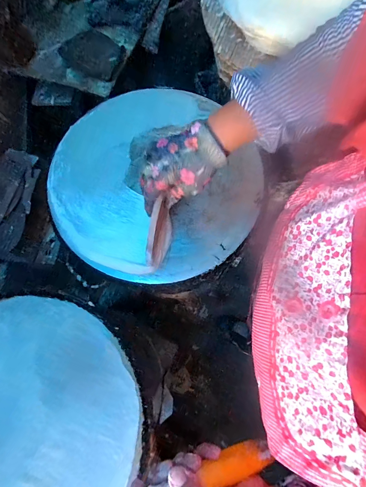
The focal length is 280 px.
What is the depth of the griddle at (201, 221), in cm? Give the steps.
Endpoints: (47, 186), (264, 186)
True size: about 37.3 cm
Apparent size = 264 - 47 = 217 px
Depth = focal length * true size / apparent size = 280 * 37.3 / 217 = 48.1 cm
